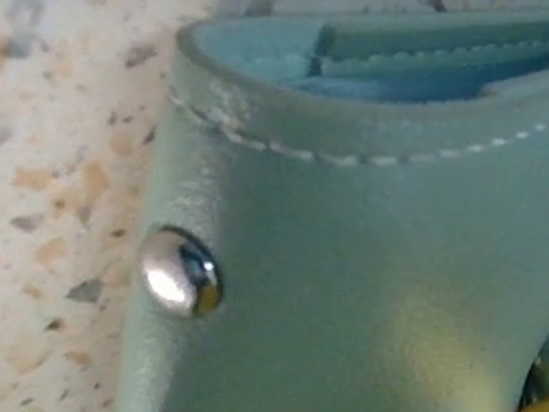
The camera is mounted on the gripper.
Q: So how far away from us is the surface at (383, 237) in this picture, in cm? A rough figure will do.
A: I'd say 6 cm.
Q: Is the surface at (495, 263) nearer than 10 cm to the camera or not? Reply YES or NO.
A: YES
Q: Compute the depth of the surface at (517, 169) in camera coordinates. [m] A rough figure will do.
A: 0.07 m or so.
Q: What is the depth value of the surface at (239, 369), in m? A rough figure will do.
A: Its depth is about 0.06 m.
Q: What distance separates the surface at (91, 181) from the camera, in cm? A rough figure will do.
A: Depth: 6 cm.
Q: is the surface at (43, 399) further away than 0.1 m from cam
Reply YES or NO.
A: NO
